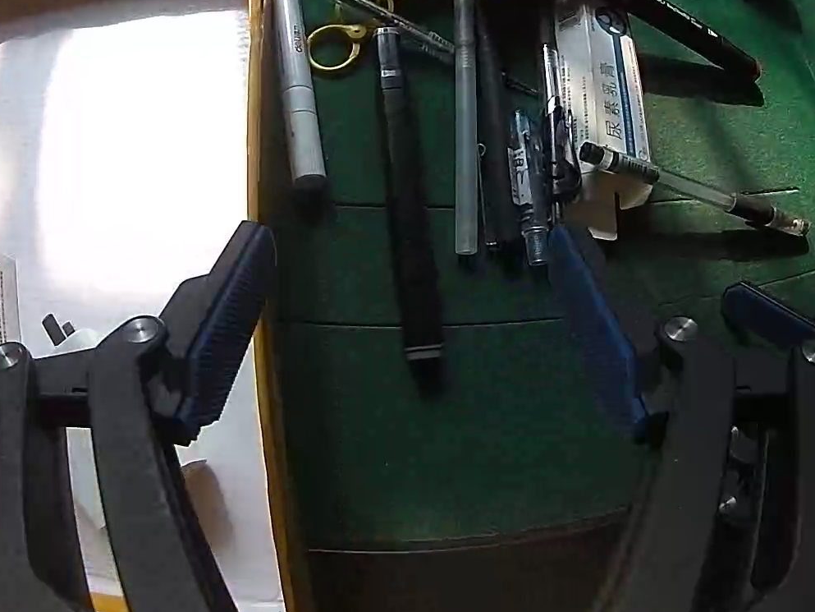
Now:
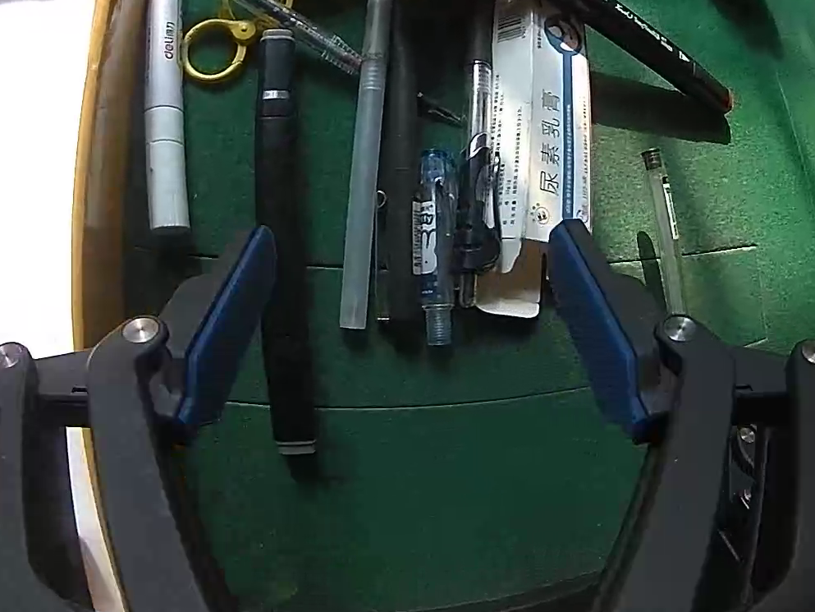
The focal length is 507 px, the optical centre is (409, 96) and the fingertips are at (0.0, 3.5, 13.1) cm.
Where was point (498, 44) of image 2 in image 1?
[560, 32]
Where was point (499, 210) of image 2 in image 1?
[576, 152]
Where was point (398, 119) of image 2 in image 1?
[488, 90]
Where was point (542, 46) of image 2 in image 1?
[595, 30]
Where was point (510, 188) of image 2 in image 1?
[582, 135]
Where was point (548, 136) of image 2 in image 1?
[608, 95]
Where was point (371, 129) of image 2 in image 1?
[468, 98]
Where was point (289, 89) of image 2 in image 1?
[401, 70]
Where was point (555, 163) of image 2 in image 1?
[617, 115]
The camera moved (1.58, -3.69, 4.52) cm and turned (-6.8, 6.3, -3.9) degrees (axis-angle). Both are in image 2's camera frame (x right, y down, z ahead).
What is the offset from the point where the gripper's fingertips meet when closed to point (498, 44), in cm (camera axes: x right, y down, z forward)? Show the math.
Same point in image 1: (560, 32)
Lens distortion: small
With the camera's turn undone = (560, 32) rotated by (6.8, -6.3, 3.9) degrees = (509, -19)
Shift in y = -19 - 44 = -63 px
Pixels from centre = -19 - 96 = -115 px
Depth = (focal length × move down - pixels from centre × move ahead) / shift = (507 × (-3.69) - (-115) × 4.52) / (-63) = (-1870.83 - (-519.8)) / (-63) = -1351.03 / (-63) = 21.4 cm
Right of the camera = (x - centre x) × depth / focal length = (498 - 409) × 21.4 / 507 = 3.8 cm
Down from the camera = (y - centre y) × depth / focal length = (44 - 96) × 21.4 / 507 = -2.2 cm
Offset = (right, down, depth) - fingertips = (3.8, -2.2, 21.4) - (0.0, 3.5, 13.1) = (3.8, -5.7, 8.3) cm
Between the fingers? no
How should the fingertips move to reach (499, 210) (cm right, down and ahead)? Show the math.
Same point in image 1: (576, 152)
Lens distortion: small
With the camera's turn undone = (576, 152) rotated by (6.8, -6.3, 3.9) degrees = (513, 100)
Shift in y = 100 - 210 = -110 px
Pixels from centre = 100 - 96 = 4 px
Depth = (focal length × move down - pixels from centre × move ahead) / shift = (507 × (-3.69) - 4 × 4.52) / (-110) = (-1870.83 - 18.08) / (-110) = -1888.91 / (-110) = 17.2 cm
Right of the camera = (x - centre x) × depth / focal length = (499 - 409) × 17.2 / 507 = 3.1 cm
Down from the camera = (y - centre y) × depth / focal length = (210 - 96) × 17.2 / 507 = 3.9 cm
Offset = (right, down, depth) - fingertips = (3.1, 3.9, 17.2) - (0.0, 3.5, 13.1) = (3.1, 0.4, 4.1) cm
Between the fingers? no
